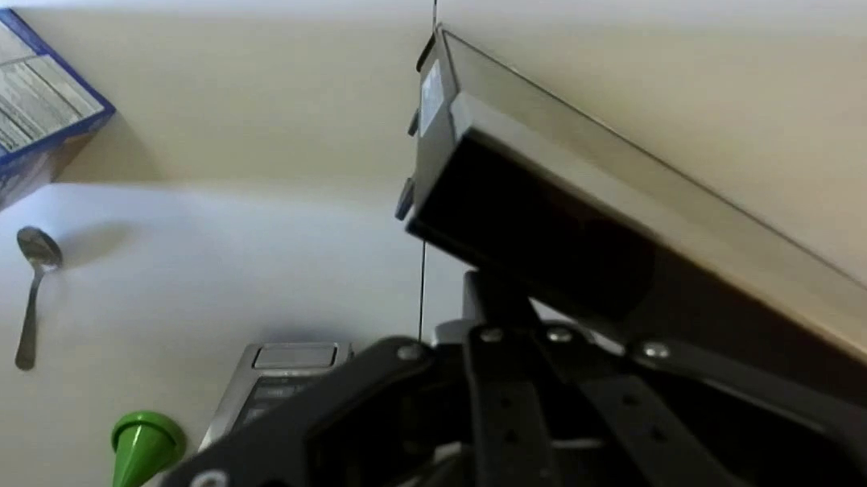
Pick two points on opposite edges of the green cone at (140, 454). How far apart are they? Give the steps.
True span ≈ 6.2 cm
Endpoints: (118, 422), (154, 474)
Span in the image = √((154 - 118)² + (474 - 422)²) = 63 px
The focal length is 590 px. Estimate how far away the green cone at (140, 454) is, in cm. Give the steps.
Distance from the camera = focal length × true span / span in the image = 590 × 6.2 / 63 = 58.1 cm
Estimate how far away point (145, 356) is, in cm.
53.9
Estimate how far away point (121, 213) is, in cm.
48.0
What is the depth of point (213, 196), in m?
0.468
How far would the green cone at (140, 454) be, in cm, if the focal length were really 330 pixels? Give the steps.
Distance from the camera = focal length × true span / span in the image = 330 × 6.2 / 63 = 32.5 cm
